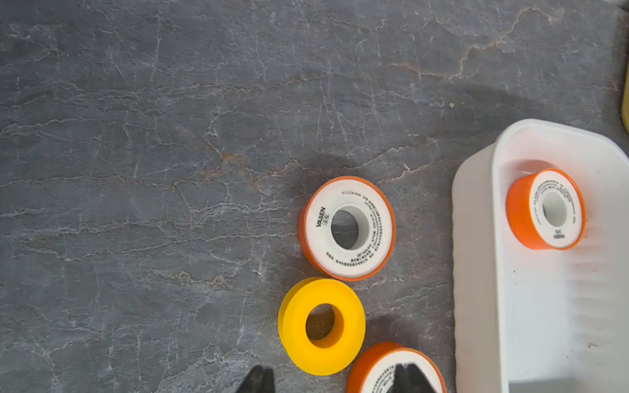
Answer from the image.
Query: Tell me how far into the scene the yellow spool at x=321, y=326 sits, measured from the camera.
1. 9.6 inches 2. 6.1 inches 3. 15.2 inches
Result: 1
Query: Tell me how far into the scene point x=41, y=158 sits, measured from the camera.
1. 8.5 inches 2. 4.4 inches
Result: 1
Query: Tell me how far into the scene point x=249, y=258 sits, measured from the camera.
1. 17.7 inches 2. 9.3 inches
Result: 2
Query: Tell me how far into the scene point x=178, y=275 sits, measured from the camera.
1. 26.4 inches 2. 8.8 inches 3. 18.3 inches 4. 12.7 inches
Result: 2
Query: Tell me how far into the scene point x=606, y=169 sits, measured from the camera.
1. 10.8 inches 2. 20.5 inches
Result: 1
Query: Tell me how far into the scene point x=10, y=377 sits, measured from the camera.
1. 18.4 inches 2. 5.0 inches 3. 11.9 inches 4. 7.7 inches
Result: 4
